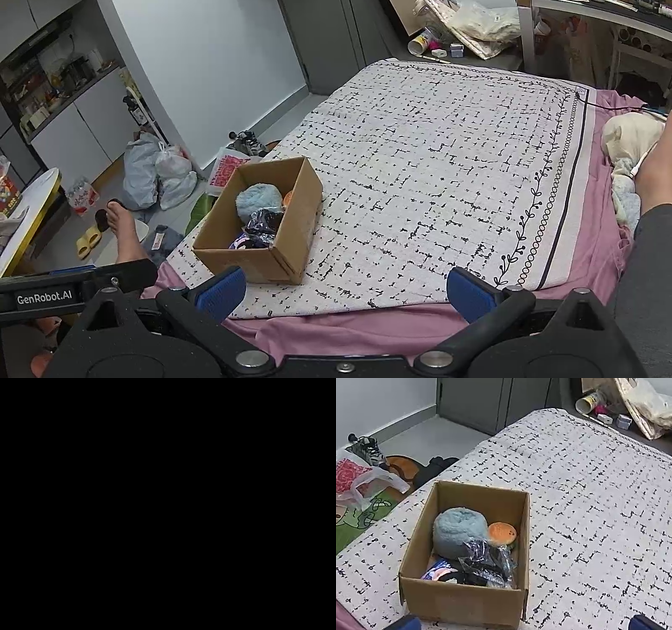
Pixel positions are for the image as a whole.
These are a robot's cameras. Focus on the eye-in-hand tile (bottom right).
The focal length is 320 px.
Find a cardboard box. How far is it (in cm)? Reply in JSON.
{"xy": [462, 603], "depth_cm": 37.5}
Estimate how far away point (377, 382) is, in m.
1.314
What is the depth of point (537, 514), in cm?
60.8
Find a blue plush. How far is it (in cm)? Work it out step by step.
Pixel: (458, 530)
Endpoints: (432, 535), (487, 532)
Size in the image = sqrt((487 - 432)^2 + (535 - 532)^2) = 55 px
True size ≈ 8.2 cm
Depth = focal length * true size / size in the image = 320 * 8.2 / 55 = 47.7 cm
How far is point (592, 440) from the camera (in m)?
0.863
